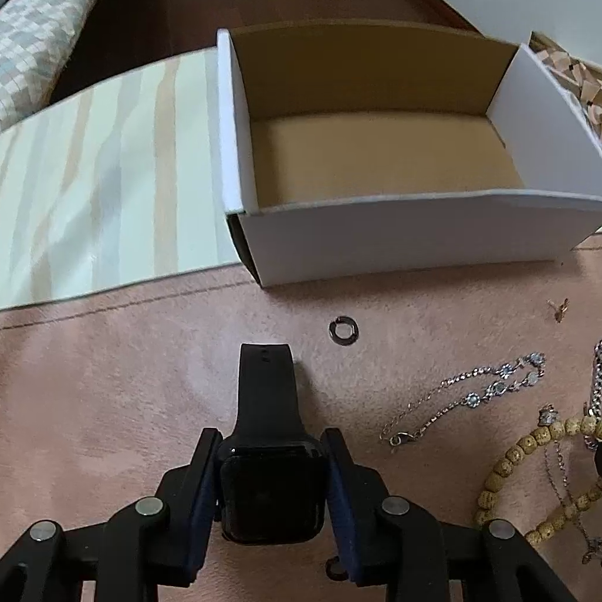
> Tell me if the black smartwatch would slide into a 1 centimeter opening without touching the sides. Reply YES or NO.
NO
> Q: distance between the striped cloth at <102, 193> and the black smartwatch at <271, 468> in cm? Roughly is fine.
approx. 19 centimeters
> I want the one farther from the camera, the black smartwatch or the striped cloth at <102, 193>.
the striped cloth
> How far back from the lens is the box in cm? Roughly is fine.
approx. 18 centimeters
